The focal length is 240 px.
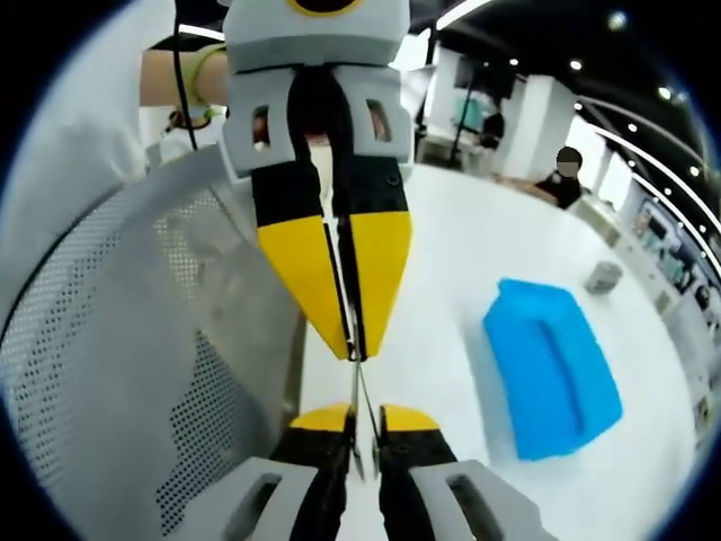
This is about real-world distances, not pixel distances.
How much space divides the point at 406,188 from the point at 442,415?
44.5cm

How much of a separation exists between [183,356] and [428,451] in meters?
0.163

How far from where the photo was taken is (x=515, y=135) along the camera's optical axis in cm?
275.7

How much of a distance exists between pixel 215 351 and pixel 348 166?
0.541ft

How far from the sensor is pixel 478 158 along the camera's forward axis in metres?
1.862

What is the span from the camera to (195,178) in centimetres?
14.7

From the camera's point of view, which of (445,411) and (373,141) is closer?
(373,141)

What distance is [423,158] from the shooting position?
2271 mm

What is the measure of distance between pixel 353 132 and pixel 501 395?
0.720 ft

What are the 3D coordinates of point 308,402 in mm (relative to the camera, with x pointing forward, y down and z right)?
(154, 82, -40)

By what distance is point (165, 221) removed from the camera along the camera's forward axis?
123mm

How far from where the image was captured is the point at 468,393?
0.172 metres

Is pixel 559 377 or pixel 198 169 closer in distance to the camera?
pixel 198 169

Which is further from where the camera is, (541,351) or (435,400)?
(541,351)

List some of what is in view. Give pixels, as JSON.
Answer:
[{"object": "tweezers", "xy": [358, 382]}]

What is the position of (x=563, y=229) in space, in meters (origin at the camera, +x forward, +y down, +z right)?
(0.536, -0.184, 0.624)

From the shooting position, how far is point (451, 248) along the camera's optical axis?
0.325 metres

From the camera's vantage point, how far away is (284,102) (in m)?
0.070
